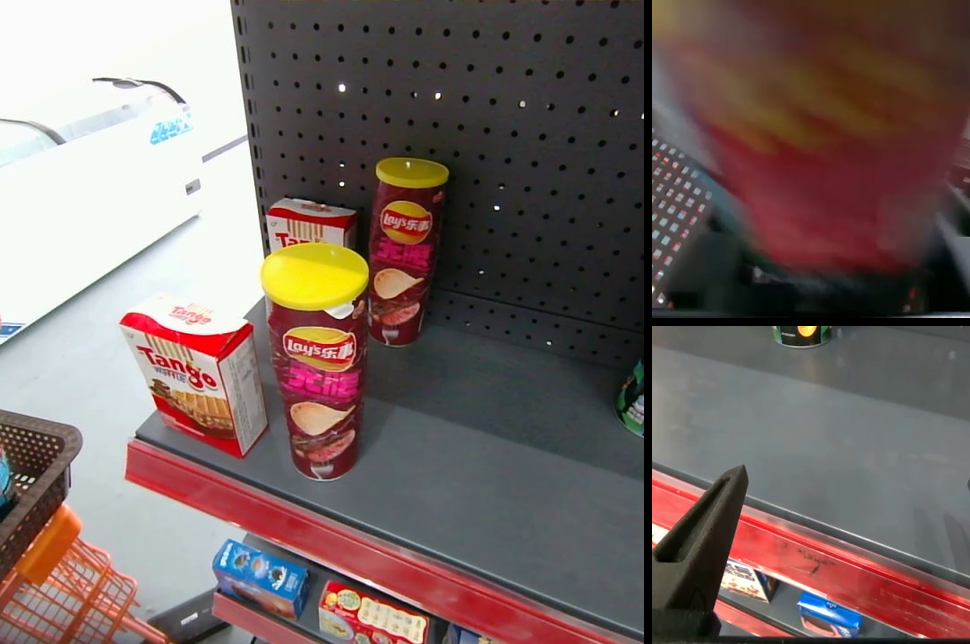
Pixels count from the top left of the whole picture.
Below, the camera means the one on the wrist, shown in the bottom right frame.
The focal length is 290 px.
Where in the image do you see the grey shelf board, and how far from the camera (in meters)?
(912, 431), 0.220 meters

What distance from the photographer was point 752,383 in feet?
0.885

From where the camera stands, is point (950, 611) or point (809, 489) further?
point (809, 489)

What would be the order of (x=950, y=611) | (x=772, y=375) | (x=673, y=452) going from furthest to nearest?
(x=772, y=375) → (x=673, y=452) → (x=950, y=611)

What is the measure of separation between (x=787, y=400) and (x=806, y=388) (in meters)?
0.025

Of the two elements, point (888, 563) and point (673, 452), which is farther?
point (673, 452)

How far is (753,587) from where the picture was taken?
0.502 metres

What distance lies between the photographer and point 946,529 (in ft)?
0.544

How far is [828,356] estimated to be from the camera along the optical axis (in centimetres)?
29.7

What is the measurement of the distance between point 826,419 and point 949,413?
104 mm

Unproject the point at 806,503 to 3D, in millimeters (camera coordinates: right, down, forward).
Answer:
(-2, 11, 183)

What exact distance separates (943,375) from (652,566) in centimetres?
28.5

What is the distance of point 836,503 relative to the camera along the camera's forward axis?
0.595 feet

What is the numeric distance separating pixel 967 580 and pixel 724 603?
0.500 metres

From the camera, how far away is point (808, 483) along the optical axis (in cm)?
19.3

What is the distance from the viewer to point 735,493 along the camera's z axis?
0.361 feet

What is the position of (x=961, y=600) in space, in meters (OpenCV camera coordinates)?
(0.076, 0.058, 0.137)

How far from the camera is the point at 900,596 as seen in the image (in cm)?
15.4
